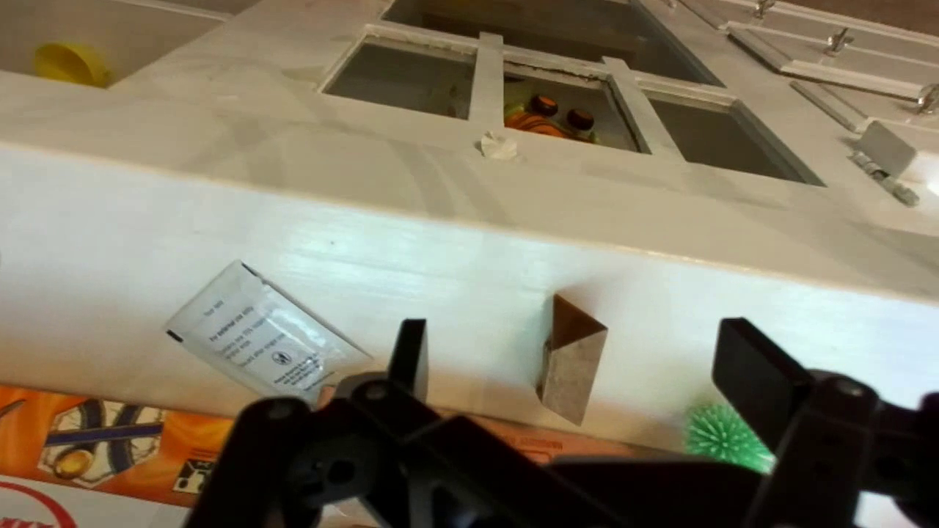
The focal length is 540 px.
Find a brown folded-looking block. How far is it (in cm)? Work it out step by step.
Position in the image: (578, 332)
Edges: (544, 355), (598, 365)
Size in the image = √((598 − 544)² + (365 − 355)²) = 55 px
Physical size ≈ 2.3 cm
Distance from the camera = focal length × physical size ÷ size in the image = 540 × 2.3 ÷ 55 = 22.6 cm
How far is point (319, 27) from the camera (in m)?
0.476
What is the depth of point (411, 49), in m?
0.508
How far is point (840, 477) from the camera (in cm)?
8.4
